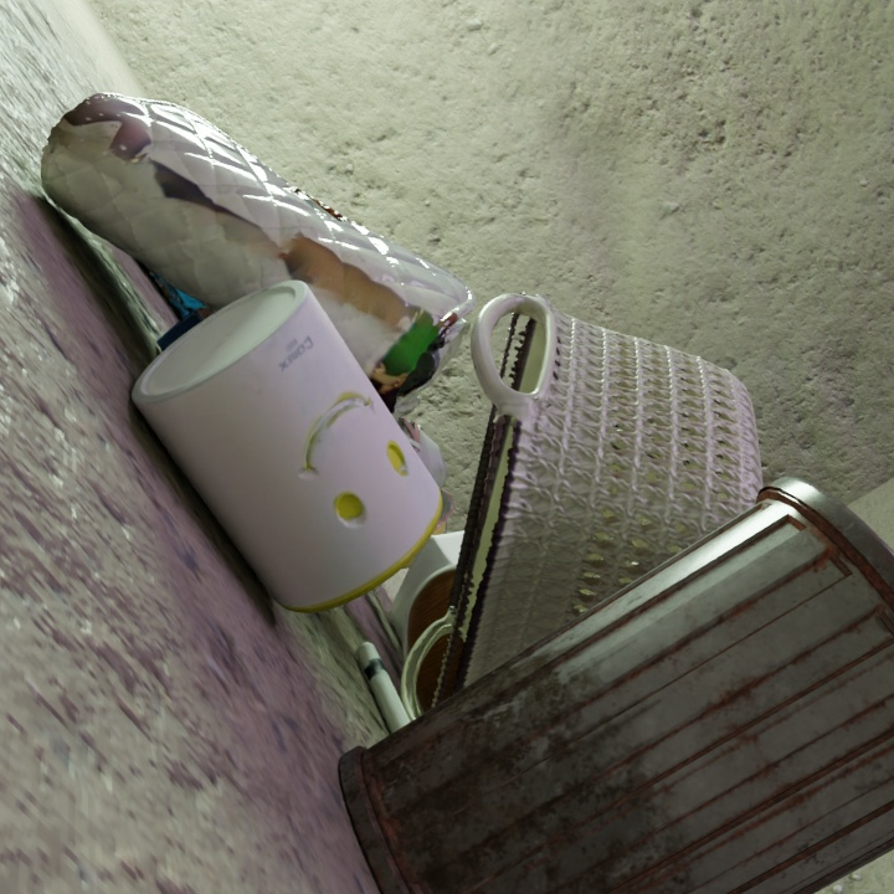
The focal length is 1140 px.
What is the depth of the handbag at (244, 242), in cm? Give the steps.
Edge pixels: (58, 121), (444, 363)
True span ~ 21.4 cm
Span in pixels = sqrt((444 - 58)**2 + (363 - 121)**2) = 456 px
Distance = focal length * true span / span in pixels = 1140 * 21.4 / 456 = 53.5 cm
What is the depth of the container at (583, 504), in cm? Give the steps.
Edge pixels: (505, 295), (421, 715)
True span ~ 22.2 cm
Span in pixels = sqrt((505 - 421)**2 + (715 - 295)**2) = 428 px
Distance = focal length * true span / span in pixels = 1140 * 22.2 / 428 = 59.1 cm
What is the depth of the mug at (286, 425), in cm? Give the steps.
Edge pixels: (203, 320), (387, 580)
True span ~ 12.6 cm
Span in pixels = sqrt((387 - 203)**2 + (580 - 320)**2) = 319 px
Distance = focal length * true span / span in pixels = 1140 * 12.6 / 319 = 45.0 cm
